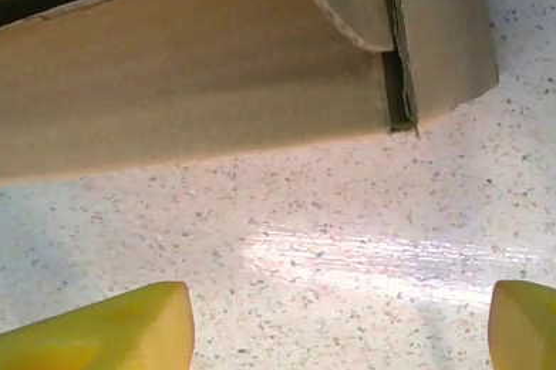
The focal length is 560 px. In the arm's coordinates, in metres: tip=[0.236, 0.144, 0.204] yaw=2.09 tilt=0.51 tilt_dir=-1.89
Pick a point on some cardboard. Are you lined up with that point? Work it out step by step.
Cardboard: at (262, 6)
Where the gripper would land: (477, 141)
Offset right in the picture ≈ -0.024 m
Offset up in the picture ≈ 0.053 m
Picture right, in the arm's axes = (cos(yaw), sin(yaw)) = (cos(2.09), sin(2.09)) = (-0.496, 0.868)
Picture up, in the arm's axes = (-sin(yaw), cos(yaw)) = (-0.868, -0.496)
Move = offset right × picture right + offset up × picture up = -0.024 × (-0.496, 0.868) + 0.053 × (-0.868, -0.496) = (-0.034, -0.047) m
Target = tip + move = (0.236, 0.144) + (-0.034, -0.047) = (0.202, 0.097) m
Distance to move = √((-0.034)² + (-0.047)²) = 0.058 m
Lined up (within 0.02 m)? 0.058 ≥ 0.02, so no
